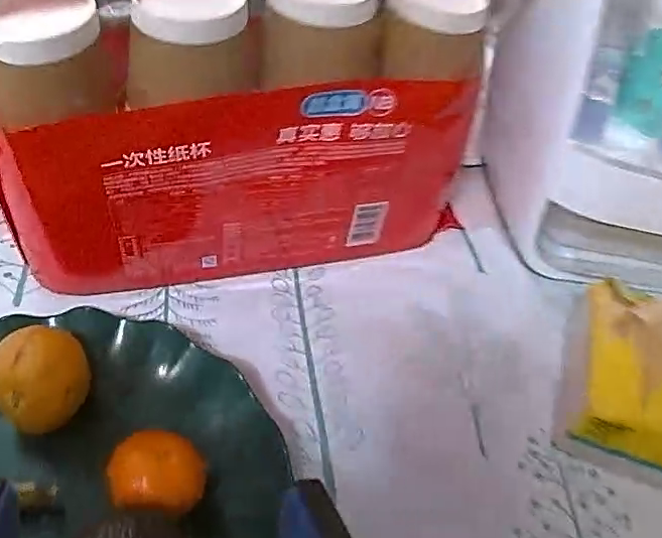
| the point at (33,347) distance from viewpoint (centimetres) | 26.9 |
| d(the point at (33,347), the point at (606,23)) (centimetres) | 33.9 |
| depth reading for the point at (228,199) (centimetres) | 32.8 |
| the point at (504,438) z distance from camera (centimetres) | 33.0 |
